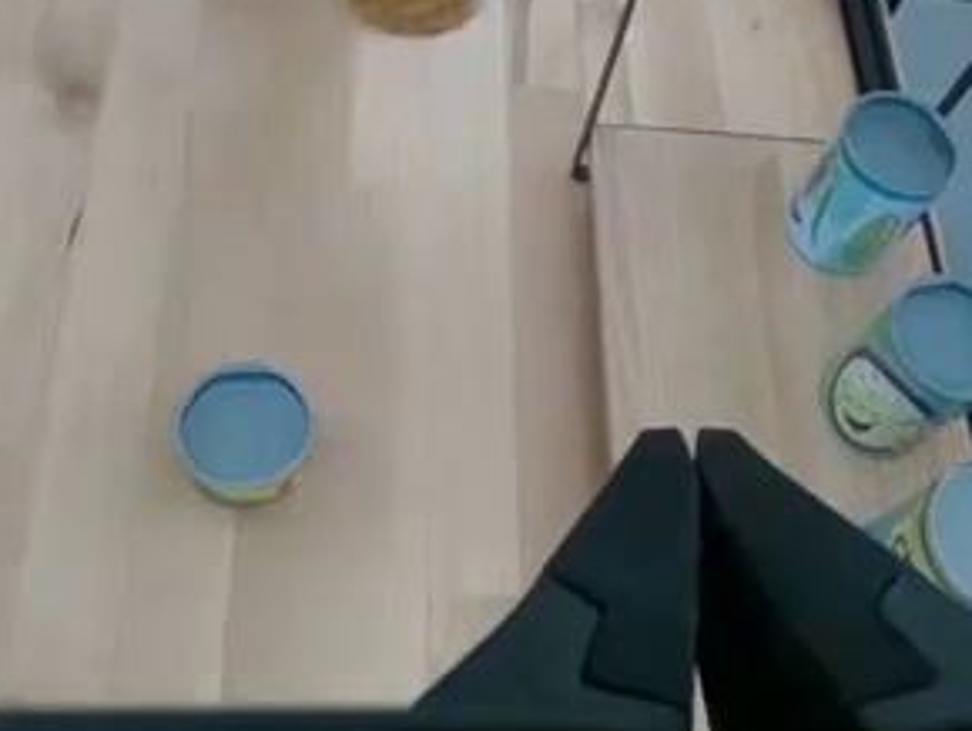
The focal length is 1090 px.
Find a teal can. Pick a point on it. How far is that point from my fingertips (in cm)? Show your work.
Where the fingertips would meet: pixel (672, 490), depth ≈ 10.9 cm
Teal can: pixel (886, 165), depth ≈ 55.4 cm
Ahead = object depth - fingertip depth = 55.4 - 10.9 = 44.5 cm
Right of the fingertips ≈ 15.3 cm
Down from the fingertips ≈ -8.9 cm
Straight-line distance = √(ahead² + right² + down²) = √(44.5² + 15.3² + (-8.9)²) = 47.9 cm
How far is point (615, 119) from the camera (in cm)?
69.2
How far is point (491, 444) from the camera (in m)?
0.576
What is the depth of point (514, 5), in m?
0.721
